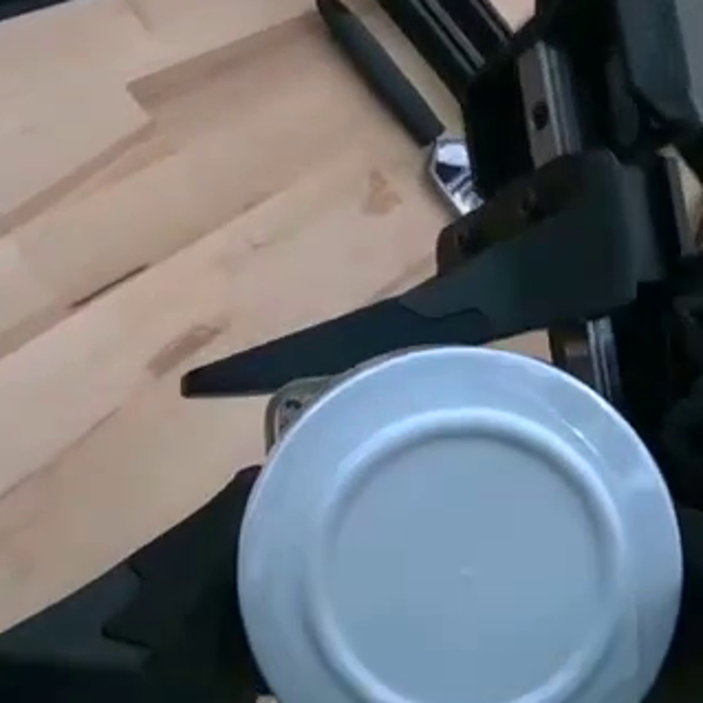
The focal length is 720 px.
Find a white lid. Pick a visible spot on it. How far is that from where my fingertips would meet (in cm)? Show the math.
Where the fingertips would meet: pixel (437, 501), depth ≈ 10.9 cm
White lid: pixel (463, 543), depth ≈ 7.0 cm
Ahead = object depth - fingertip depth = 7.0 - 10.9 = -3.9 cm
Right of the fingertips ≈ -0.1 cm
Down from the fingertips ≈ -0.2 cm
Straight-line distance = sqrt(ahead^2 + right^2 + down^2) = sqrt((-3.9)^2 + (-0.1)^2 + (-0.2)^2) = 3.9 cm
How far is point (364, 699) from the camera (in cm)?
6.8
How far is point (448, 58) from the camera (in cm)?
48.0
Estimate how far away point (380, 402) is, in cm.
7.3
